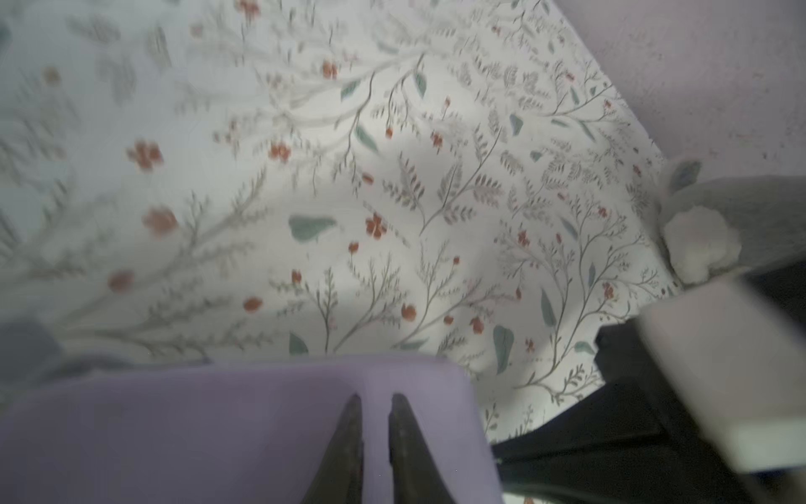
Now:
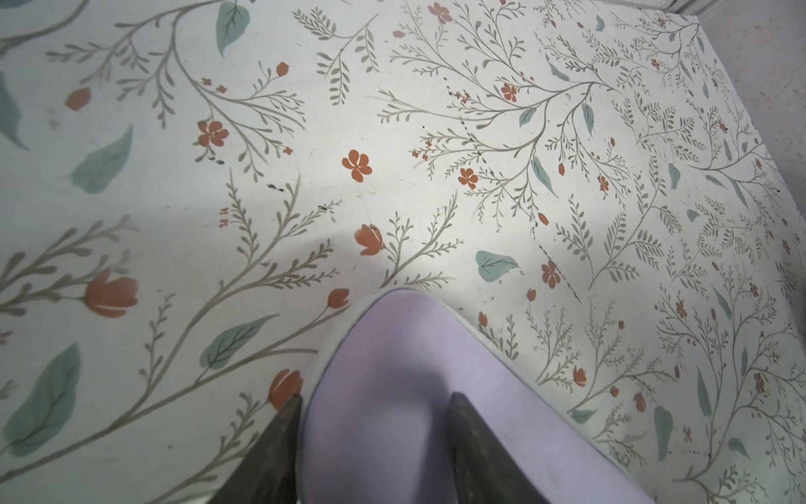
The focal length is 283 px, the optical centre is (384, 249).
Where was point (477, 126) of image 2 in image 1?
[291, 105]
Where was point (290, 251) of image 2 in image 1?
[60, 242]
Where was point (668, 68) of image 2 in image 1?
[510, 32]
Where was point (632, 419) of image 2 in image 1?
[468, 341]
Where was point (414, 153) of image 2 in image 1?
[216, 136]
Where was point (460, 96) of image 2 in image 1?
[271, 80]
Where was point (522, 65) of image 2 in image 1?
[344, 45]
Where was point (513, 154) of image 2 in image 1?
[333, 125]
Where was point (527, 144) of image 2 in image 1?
[349, 114]
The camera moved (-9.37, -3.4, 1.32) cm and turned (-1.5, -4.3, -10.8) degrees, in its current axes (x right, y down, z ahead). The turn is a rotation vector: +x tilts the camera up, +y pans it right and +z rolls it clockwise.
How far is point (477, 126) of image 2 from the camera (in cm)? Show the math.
In image 1: (291, 105)
Lens distortion: small, but non-square pixels can throw off triangulation
Depth ≈ 19.1 cm
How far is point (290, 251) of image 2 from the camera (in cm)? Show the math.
In image 1: (60, 242)
Lens distortion: small
Corrected for the turn = (60, 242) rotated by (1.5, 4.3, 10.8) degrees = (111, 181)
Shift in x = 111 - 290 = -179 px
Pixels from centre = 111 - 384 = -273 px
Depth = (focal length · move right - pixels from centre · move ahead) / shift = (283 · (-9.37) - (-273) · 1.32) / (-179) = (-2651.71 - (-360.36)) / (-179) = -2291.35 / (-179) = 12.8 cm
